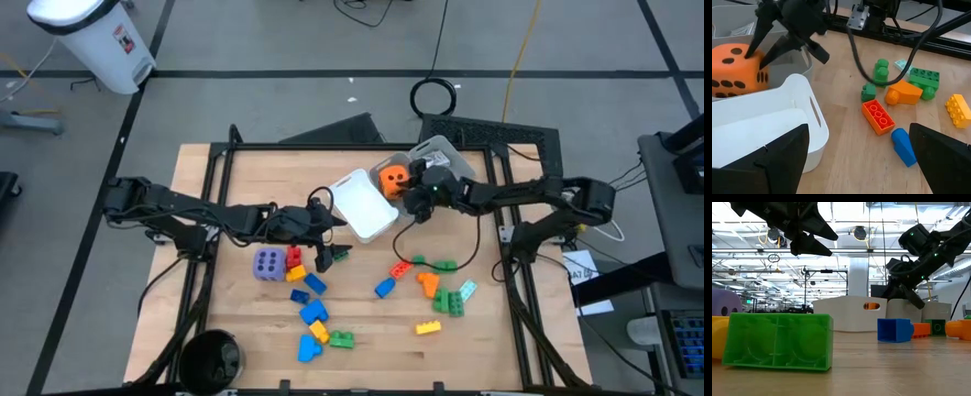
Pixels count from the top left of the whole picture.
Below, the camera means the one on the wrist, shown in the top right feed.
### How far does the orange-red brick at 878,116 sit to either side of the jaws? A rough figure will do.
5 centimeters right

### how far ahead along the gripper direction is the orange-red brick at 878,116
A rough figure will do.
roughly 19 centimeters

